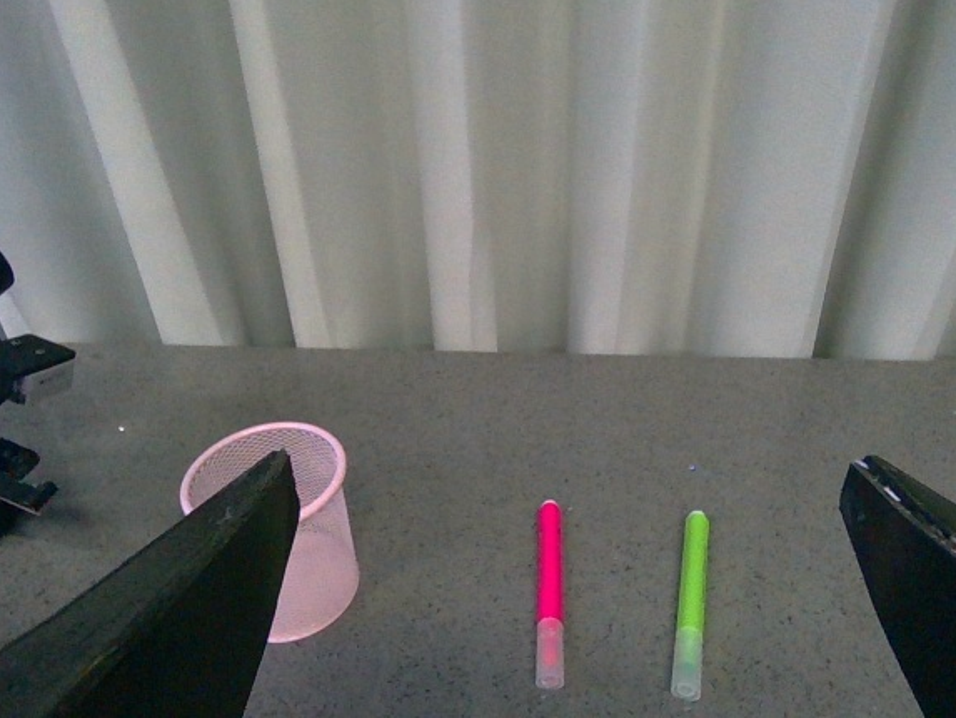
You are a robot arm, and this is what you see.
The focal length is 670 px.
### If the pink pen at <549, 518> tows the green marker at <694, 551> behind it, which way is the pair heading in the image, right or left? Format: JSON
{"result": "left"}

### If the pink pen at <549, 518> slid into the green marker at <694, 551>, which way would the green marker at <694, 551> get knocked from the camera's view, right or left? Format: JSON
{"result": "right"}

